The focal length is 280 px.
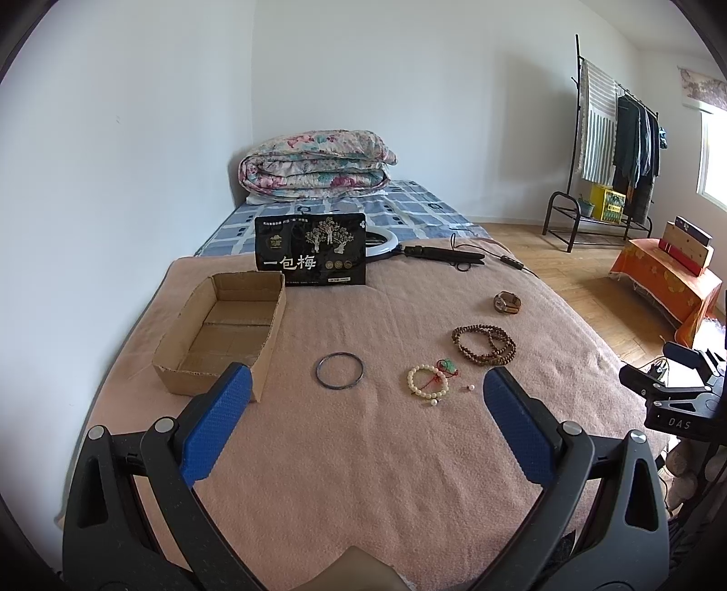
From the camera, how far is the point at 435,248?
706 mm

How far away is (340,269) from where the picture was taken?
586 millimetres

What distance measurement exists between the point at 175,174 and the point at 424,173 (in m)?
1.542

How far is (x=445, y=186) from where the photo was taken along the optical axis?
1.831m

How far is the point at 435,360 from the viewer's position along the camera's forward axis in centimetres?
41.6

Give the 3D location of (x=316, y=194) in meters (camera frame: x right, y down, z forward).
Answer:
(-0.227, -0.437, 1.268)

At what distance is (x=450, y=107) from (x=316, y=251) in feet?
5.296

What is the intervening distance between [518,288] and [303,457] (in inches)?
22.57

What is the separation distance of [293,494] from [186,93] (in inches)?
41.04

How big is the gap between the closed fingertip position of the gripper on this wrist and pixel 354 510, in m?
0.222

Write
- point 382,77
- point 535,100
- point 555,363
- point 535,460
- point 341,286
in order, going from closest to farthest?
point 535,460, point 555,363, point 341,286, point 382,77, point 535,100

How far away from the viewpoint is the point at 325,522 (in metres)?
0.213

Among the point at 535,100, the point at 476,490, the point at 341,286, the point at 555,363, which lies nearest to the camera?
the point at 476,490

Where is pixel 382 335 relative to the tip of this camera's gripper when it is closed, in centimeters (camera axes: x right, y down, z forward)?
(3.0, 4.7, 33.6)

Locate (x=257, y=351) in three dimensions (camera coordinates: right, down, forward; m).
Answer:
(-0.172, 0.103, 0.420)

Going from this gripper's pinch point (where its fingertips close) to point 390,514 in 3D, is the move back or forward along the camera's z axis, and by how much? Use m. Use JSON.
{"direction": "forward", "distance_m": 0.091}

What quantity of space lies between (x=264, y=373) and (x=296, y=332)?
0.117 meters

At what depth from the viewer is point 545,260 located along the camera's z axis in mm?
1496

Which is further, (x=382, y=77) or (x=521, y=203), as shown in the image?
(x=521, y=203)

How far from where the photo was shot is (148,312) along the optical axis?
0.486 metres

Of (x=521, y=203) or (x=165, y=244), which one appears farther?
(x=521, y=203)

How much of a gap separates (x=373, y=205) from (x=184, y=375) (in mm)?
1029

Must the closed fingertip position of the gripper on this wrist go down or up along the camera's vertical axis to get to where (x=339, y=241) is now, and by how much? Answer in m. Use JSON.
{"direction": "up", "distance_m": 0.129}

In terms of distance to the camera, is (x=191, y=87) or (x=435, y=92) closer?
(x=191, y=87)

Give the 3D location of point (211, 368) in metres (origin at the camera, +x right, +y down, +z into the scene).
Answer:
(-0.236, 0.126, 0.375)

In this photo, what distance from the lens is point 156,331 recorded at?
1.447 ft

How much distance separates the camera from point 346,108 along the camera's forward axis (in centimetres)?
147.3
